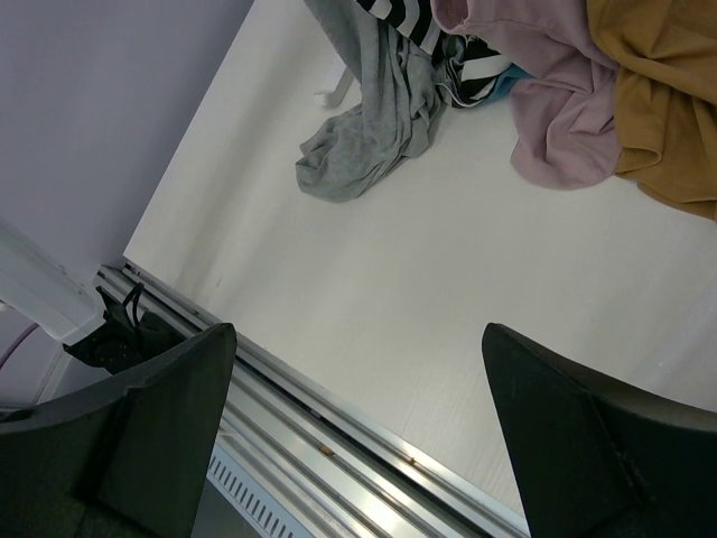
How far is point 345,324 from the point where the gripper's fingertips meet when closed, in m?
0.35

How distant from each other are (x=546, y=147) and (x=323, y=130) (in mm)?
299

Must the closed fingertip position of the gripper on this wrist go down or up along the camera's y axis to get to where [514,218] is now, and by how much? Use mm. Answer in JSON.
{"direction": "up", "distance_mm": 74}

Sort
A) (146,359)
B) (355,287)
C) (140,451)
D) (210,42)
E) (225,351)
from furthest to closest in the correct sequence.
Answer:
(210,42) > (146,359) > (355,287) > (225,351) > (140,451)

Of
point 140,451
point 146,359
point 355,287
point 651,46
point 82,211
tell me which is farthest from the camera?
point 82,211

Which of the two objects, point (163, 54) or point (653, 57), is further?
point (163, 54)

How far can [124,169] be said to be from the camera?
2.598ft

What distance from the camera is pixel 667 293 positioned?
344 millimetres

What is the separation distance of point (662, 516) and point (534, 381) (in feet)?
0.14

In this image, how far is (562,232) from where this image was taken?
1.312 feet

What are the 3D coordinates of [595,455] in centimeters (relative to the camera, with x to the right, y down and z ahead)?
(4.2, 3.3, 7.9)

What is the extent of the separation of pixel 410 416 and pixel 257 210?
0.37 meters

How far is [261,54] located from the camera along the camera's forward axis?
753mm

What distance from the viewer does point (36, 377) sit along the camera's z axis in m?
0.79

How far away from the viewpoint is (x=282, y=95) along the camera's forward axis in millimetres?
685

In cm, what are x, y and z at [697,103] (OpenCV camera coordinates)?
(27.1, -13.8, 35.2)

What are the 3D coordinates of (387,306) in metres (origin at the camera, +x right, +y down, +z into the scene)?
(0.026, 0.035, 0.473)

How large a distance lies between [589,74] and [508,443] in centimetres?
40.2

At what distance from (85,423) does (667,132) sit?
0.43 m

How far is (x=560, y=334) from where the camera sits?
14.78 inches

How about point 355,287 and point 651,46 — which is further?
point 355,287

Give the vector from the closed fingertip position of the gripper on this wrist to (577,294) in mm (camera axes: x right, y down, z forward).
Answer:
(188, -2, 229)

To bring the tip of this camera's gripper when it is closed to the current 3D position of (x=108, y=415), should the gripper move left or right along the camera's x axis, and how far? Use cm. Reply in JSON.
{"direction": "left", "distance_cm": 4.3}

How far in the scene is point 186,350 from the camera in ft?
0.38

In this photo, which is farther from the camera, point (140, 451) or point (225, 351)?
point (225, 351)

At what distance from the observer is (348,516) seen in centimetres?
42.2

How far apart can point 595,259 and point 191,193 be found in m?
0.62
